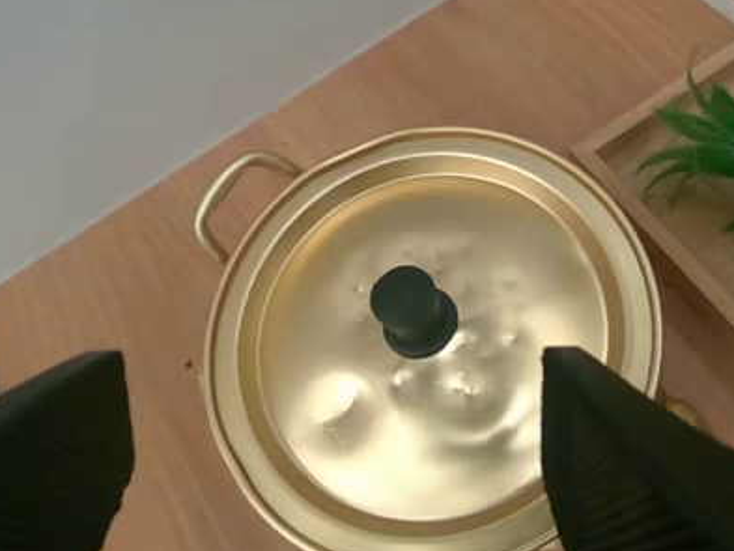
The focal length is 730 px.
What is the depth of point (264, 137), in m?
0.425
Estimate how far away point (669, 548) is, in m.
0.069
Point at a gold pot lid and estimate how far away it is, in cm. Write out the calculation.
Position in the image: (400, 290)
Opposite edges: (293, 538), (558, 158)
Apparent span = sqrt((558 - 293)^2 + (538 - 158)^2) = 463 px
True span ≈ 16.8 cm
Distance from the camera = focal length * true span / apparent span = 730 * 16.8 / 463 = 26.5 cm
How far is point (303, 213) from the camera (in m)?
0.300
